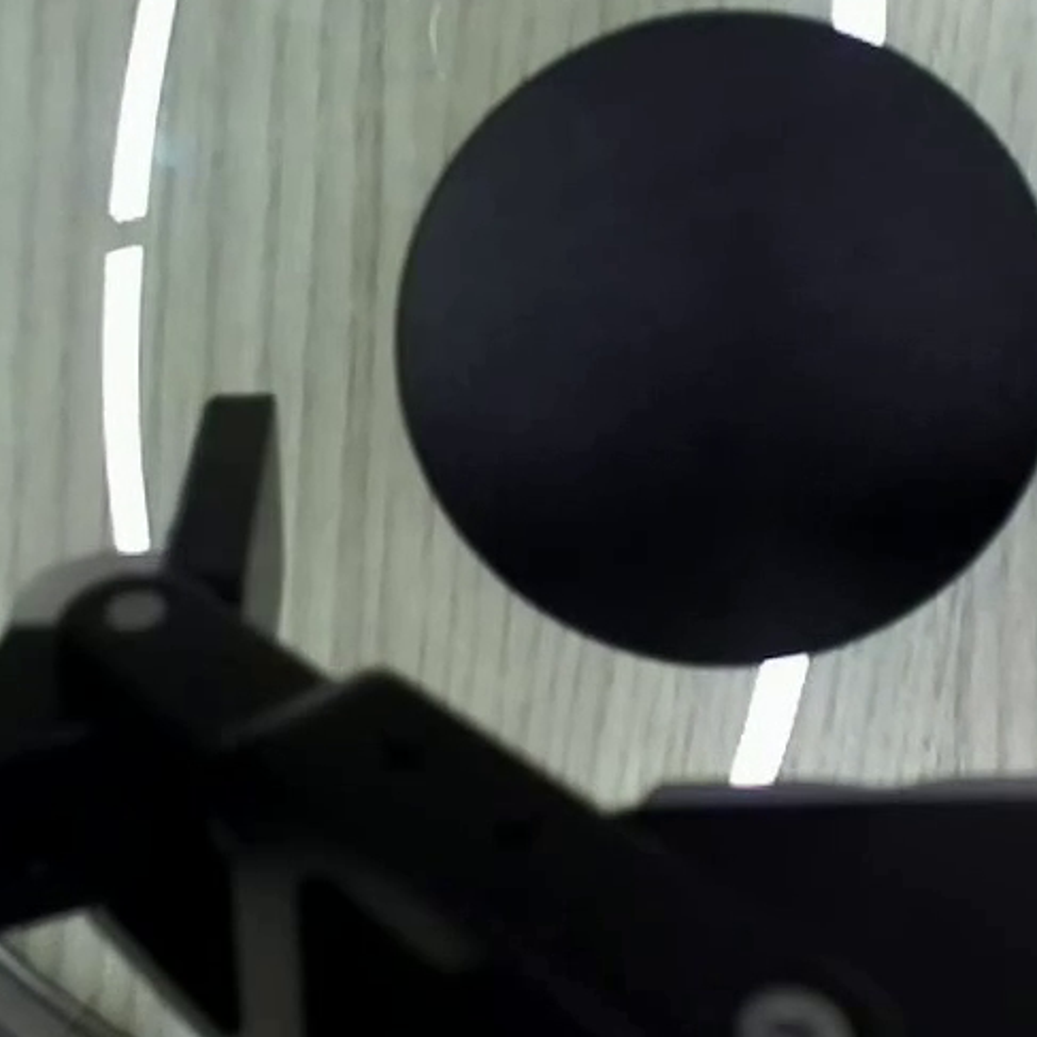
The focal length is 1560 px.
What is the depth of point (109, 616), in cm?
11.5
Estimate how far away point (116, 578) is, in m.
0.12
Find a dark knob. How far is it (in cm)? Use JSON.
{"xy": [727, 333], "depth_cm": 13.4}
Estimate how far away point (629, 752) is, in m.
0.20
